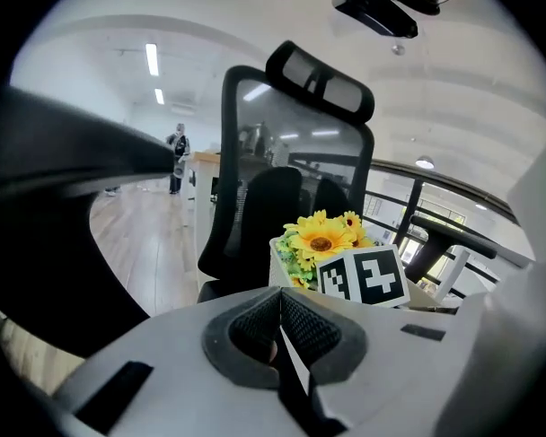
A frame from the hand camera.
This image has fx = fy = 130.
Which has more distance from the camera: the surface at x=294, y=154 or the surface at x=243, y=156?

the surface at x=294, y=154

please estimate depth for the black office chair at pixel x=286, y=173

31.0 centimetres

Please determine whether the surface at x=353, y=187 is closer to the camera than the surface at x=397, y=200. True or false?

true

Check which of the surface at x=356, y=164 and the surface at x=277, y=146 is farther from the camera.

the surface at x=356, y=164

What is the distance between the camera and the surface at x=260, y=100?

27.6 centimetres

